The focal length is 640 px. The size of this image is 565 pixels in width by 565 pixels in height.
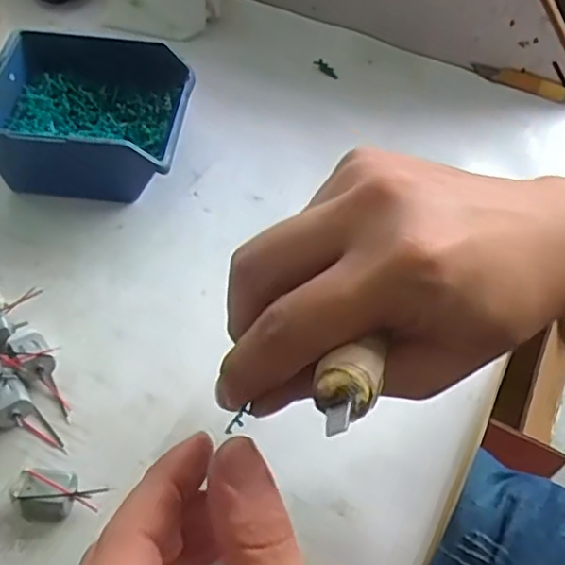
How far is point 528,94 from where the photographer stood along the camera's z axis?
51.8cm

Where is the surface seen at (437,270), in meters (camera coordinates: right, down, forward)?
(0.044, -0.003, 0.181)

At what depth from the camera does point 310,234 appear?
201mm

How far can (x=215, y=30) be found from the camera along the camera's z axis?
55.8 centimetres

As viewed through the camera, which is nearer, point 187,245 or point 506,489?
point 187,245

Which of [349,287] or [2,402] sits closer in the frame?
[349,287]

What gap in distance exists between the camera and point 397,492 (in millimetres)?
315

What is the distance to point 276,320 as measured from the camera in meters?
0.192

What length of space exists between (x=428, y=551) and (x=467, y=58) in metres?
0.399

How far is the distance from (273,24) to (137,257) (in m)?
0.286

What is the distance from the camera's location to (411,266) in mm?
179

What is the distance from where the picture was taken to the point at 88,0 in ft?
1.893

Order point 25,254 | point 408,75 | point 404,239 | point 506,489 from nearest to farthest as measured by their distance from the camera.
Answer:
point 404,239 < point 25,254 < point 506,489 < point 408,75

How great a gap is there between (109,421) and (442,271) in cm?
21.7

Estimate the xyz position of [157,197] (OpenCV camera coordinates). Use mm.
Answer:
(-84, -57, 432)

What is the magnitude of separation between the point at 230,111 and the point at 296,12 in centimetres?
15.5

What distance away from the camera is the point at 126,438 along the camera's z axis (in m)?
0.328

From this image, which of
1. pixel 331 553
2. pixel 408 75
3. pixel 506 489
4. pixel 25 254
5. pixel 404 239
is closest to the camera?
pixel 404 239

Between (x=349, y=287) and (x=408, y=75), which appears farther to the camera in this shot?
(x=408, y=75)

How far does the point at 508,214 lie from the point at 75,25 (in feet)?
1.542

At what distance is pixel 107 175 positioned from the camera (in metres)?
0.402

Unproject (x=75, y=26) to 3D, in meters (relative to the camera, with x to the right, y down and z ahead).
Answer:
(-0.178, -0.219, 0.553)

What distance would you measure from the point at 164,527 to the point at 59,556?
13.1 centimetres
